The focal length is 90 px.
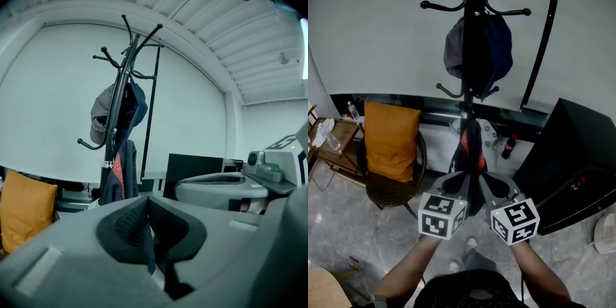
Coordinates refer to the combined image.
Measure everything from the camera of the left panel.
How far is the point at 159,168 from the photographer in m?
0.863

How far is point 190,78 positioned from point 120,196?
1.557 meters

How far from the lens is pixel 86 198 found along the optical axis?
30.77 inches

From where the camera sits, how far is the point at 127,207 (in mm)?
75

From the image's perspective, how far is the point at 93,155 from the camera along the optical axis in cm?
57.9

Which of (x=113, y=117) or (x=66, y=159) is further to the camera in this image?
(x=66, y=159)

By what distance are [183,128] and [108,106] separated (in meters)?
0.849

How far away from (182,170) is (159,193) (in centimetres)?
105.1

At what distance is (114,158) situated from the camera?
0.305 metres

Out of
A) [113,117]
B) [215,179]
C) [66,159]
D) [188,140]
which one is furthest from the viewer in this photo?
[188,140]

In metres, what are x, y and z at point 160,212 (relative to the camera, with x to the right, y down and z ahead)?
(0.007, 0.057, 0.081)

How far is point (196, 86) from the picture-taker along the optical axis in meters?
1.094

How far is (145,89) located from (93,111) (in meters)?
0.639

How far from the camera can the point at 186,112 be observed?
0.991 meters

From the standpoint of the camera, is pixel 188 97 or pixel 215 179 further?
pixel 188 97

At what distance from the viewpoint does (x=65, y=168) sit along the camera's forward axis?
0.479 m

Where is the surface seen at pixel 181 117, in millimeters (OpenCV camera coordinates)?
(308, -405, 956)
